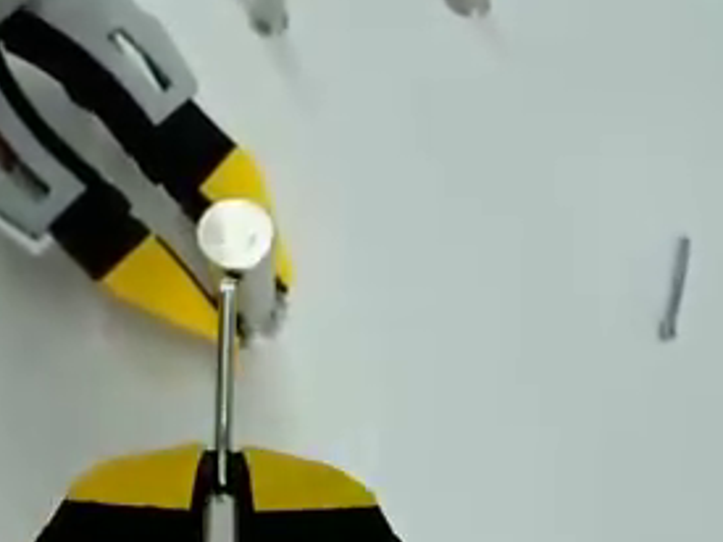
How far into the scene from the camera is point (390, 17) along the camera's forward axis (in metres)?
0.261

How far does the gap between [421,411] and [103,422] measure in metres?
0.108

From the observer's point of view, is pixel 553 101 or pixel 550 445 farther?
pixel 553 101

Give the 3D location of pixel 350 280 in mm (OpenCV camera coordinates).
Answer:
(-4, 3, 204)

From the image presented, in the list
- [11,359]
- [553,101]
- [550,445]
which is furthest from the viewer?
[553,101]

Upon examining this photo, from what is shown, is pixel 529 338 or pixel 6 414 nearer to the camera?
pixel 6 414

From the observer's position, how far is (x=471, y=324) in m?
0.204

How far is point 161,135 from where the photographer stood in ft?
0.513

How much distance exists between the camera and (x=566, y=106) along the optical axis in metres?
0.254

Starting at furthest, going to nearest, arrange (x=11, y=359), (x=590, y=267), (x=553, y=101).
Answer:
(x=553, y=101) > (x=590, y=267) > (x=11, y=359)

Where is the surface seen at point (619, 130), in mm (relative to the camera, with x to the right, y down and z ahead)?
(134, -64, 255)

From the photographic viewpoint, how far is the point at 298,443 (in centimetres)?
17.9

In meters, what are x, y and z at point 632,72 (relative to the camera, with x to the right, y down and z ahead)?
(0.159, -0.102, 0.274)

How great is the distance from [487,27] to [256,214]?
19.6 cm

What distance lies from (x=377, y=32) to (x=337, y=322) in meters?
0.145

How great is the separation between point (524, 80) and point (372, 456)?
7.33 inches

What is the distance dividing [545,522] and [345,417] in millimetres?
85

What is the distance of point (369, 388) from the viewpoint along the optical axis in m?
0.190

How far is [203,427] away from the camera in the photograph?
0.576ft

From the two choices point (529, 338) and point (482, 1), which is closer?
point (529, 338)

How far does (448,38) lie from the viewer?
260mm

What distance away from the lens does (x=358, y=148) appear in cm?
22.6

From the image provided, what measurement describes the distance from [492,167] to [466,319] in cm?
6.9
